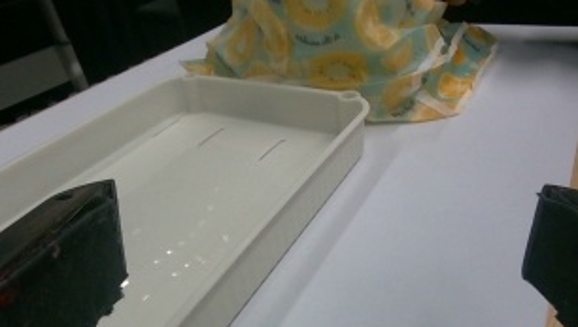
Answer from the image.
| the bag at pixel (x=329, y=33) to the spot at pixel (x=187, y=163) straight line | 150mm |
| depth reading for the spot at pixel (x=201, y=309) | 171mm |
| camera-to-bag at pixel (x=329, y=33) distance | 317mm |
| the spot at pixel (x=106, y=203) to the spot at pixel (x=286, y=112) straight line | 276mm |
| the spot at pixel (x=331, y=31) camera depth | 316mm |
